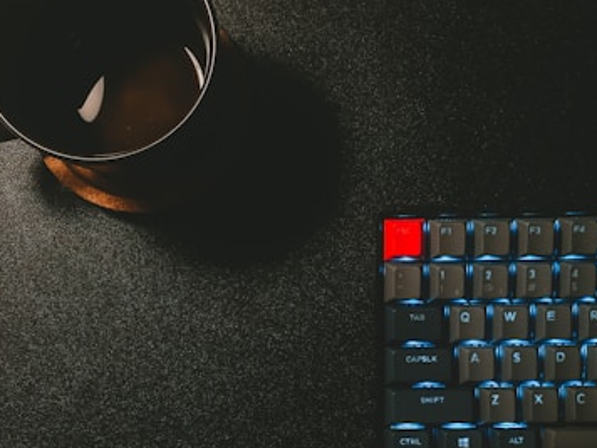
length (the shift key at <428, 405>) - 4.0 cm
camera range to the ctrl key at <406, 445> - 54.6 cm
the shift key at <428, 405> distance from lens - 54.5 cm
